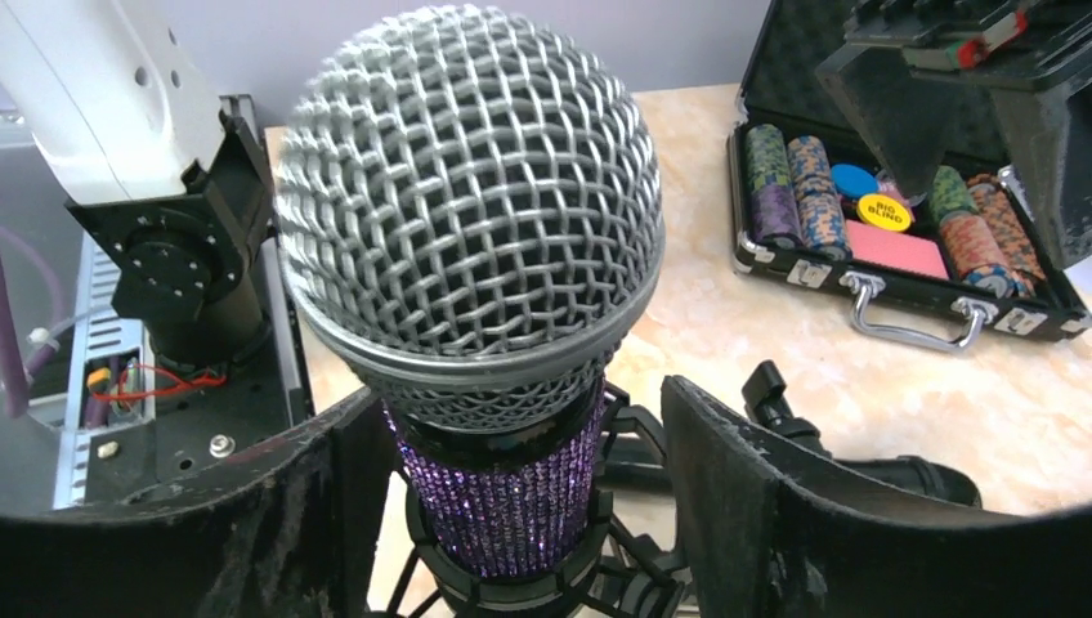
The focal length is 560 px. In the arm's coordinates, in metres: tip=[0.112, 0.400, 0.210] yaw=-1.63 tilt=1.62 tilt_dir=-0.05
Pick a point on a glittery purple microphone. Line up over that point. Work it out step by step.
Glittery purple microphone: pixel (471, 218)
Where the gripper would land: (485, 605)
Offset right in the picture ≈ -0.017 m
Offset up in the picture ≈ -0.034 m (measured in the arm's xy plane; from this camera angle, the point appears above the landing spot)
Picture right, in the arm's axes = (cos(yaw), sin(yaw)) = (cos(-1.63), sin(-1.63)) = (-0.059, -0.998)
Picture up, in the arm's axes = (-sin(yaw), cos(yaw)) = (0.998, -0.059)
Move = offset right × picture right + offset up × picture up = -0.017 × (-0.059, -0.998) + (-0.034) × (0.998, -0.059) = (-0.033, 0.019) m
Target = tip + move = (0.112, 0.400) + (-0.033, 0.019) = (0.079, 0.419) m
Length of the move = √((-0.033)² + 0.019²) = 0.038 m
Already lined up (within 0.02 m)? 0.038 ≥ 0.02, so no
